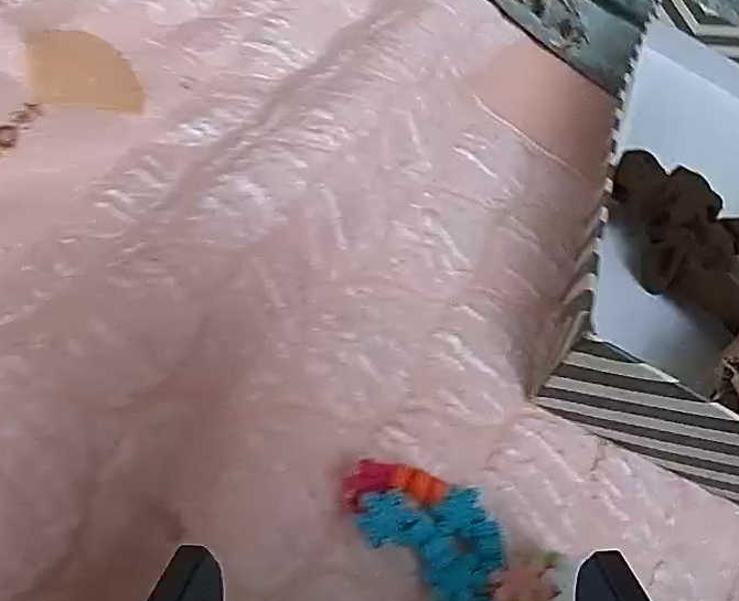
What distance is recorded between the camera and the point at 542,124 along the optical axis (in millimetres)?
255

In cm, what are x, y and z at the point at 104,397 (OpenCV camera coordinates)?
(-5.4, 1.8, 13.0)

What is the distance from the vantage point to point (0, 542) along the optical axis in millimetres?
109

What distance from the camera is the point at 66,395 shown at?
12.7 centimetres

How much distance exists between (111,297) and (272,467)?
5.3 centimetres

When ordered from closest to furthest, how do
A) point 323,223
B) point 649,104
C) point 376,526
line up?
1. point 376,526
2. point 323,223
3. point 649,104

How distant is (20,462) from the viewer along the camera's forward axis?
117 mm

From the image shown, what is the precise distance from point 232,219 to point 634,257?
13.1 centimetres

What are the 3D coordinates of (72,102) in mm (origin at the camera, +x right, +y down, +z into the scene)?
(-104, -73, 219)

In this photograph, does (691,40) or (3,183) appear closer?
(3,183)

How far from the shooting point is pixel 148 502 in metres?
0.131

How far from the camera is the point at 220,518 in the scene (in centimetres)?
14.0

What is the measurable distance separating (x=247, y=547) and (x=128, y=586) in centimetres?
2.7

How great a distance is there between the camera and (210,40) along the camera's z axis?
249 millimetres

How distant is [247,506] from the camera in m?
0.143

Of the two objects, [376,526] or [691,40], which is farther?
[691,40]

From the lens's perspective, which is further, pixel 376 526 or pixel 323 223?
pixel 323 223

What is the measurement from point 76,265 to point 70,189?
0.111 ft

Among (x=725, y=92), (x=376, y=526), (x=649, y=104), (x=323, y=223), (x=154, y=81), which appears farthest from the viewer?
(x=725, y=92)

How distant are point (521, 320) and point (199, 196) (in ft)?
0.312

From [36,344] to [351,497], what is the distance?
77mm

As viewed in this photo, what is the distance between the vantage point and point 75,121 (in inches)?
8.40

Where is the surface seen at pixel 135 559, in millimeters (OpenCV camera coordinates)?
(-48, 51, 126)
